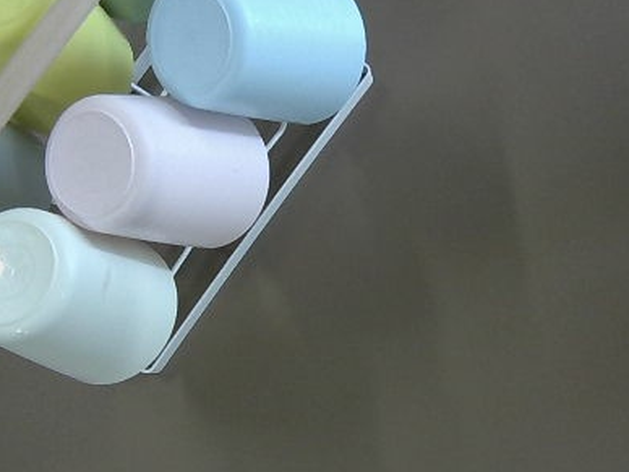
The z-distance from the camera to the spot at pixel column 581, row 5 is 45 centimeters.
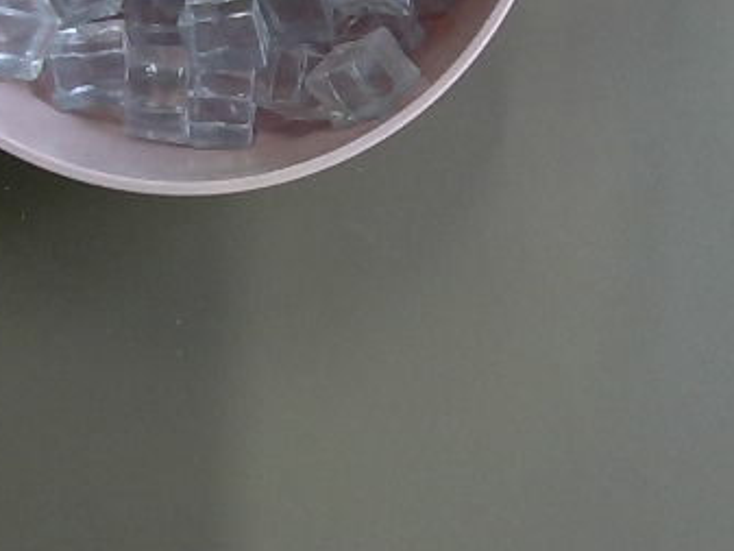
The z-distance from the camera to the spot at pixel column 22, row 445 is 37 centimeters.
